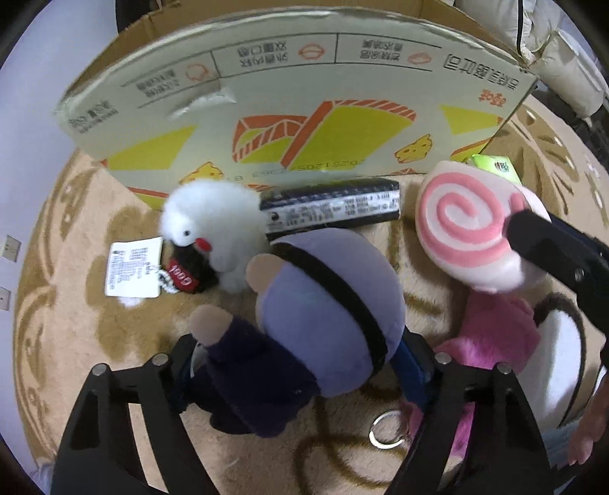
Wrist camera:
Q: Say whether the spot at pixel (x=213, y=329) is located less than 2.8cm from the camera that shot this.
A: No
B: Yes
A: A
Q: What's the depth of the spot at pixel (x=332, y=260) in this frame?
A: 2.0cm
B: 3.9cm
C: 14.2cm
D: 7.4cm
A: D
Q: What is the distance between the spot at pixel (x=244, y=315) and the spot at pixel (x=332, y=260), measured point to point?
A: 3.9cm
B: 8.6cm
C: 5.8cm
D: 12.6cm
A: C
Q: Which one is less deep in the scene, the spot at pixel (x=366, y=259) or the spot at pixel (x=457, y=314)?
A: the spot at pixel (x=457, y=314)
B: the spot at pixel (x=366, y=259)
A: B
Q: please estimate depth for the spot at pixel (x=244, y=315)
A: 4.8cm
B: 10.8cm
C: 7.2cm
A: B
